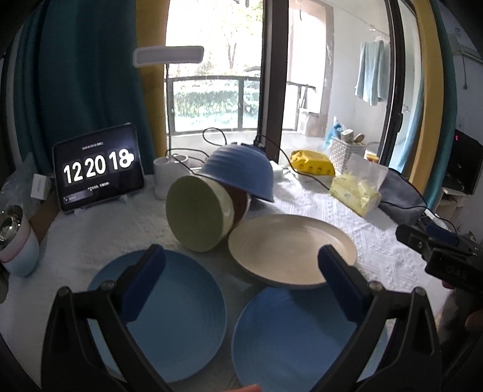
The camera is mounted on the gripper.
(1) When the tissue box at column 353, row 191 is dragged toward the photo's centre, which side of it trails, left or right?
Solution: Right.
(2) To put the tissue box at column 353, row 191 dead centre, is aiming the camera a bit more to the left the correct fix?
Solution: No.
